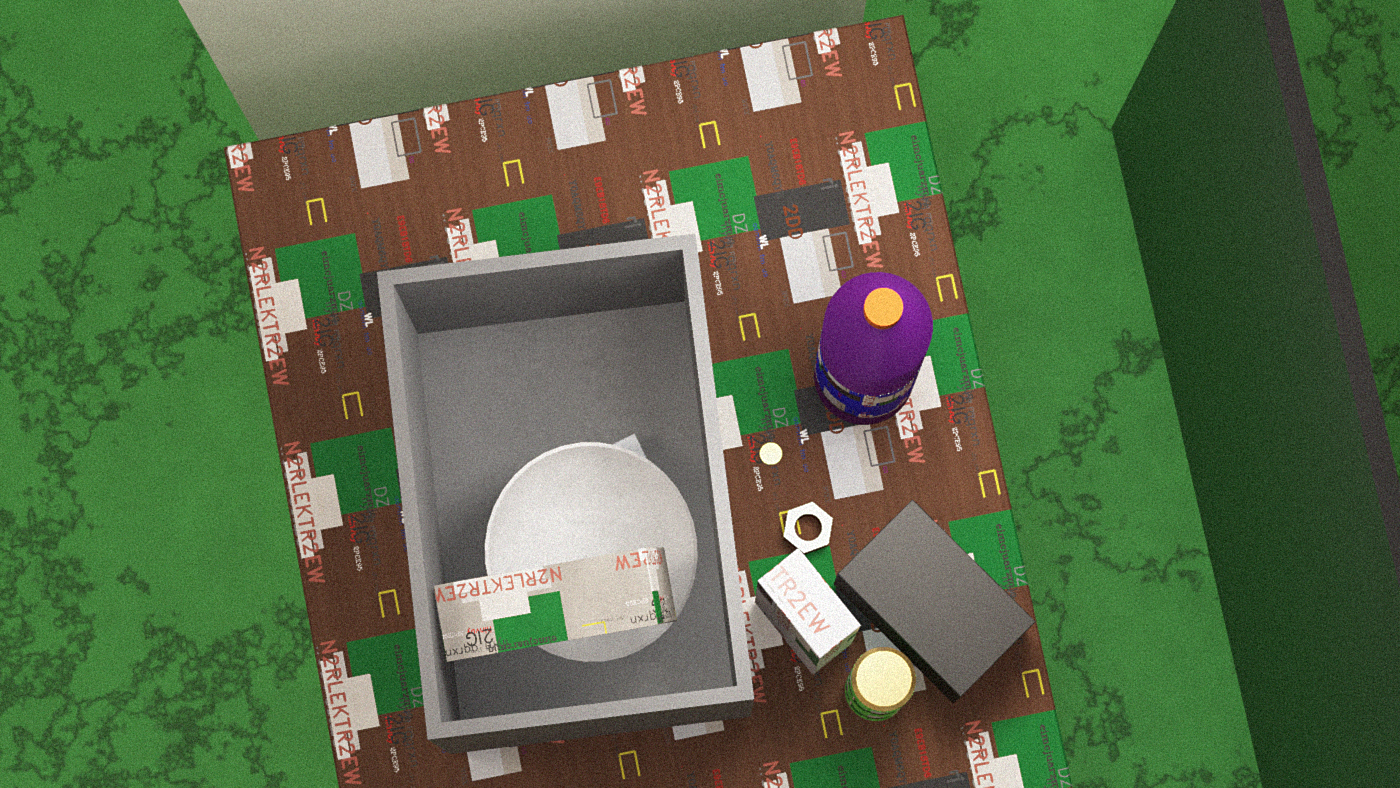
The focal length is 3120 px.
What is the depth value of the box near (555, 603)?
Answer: 251 centimetres
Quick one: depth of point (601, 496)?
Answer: 268 centimetres
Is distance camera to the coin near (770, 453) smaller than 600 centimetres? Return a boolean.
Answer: True
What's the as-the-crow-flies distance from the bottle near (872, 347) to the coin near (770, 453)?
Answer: 28 centimetres
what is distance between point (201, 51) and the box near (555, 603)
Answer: 119 centimetres
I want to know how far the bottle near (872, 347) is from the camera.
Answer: 247 centimetres
